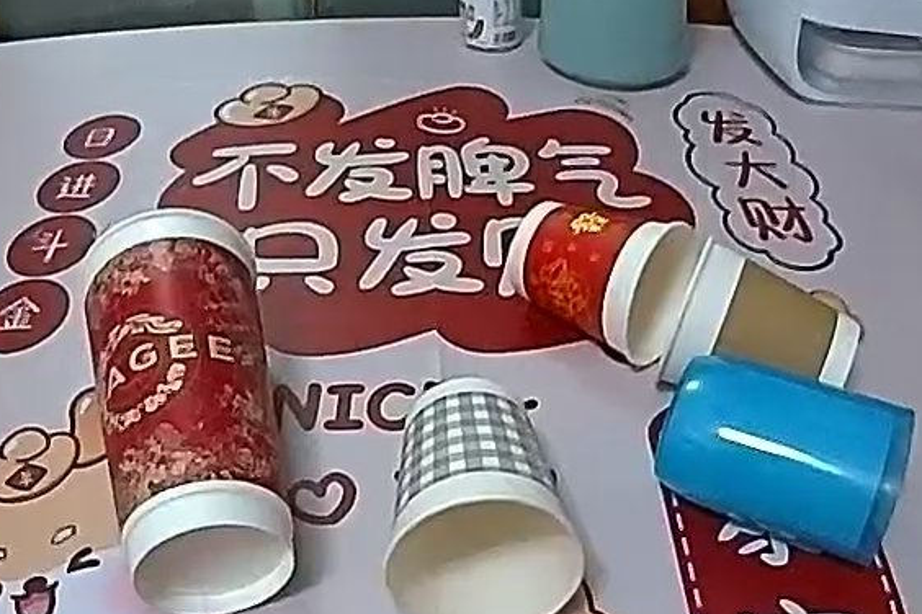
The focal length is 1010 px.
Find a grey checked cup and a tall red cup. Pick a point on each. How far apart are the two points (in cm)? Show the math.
Grey checked cup: at (478, 505), depth ≈ 33.9 cm
Tall red cup: at (185, 427), depth ≈ 37.0 cm
Gap in the image plane ≈ 10.7 cm
Depth gap = 37.0 - 33.9 = 3.1 cm
Straight-line distance = √(gap in the image plane² + depth gap²) = √(10.7² + 3.1²) = 11.1 cm
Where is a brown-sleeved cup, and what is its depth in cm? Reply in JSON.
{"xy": [757, 329], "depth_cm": 42.1}
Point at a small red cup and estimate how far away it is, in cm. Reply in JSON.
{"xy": [586, 278], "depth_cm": 46.2}
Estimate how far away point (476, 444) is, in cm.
36.2
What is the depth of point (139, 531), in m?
0.353
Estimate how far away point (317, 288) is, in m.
0.540
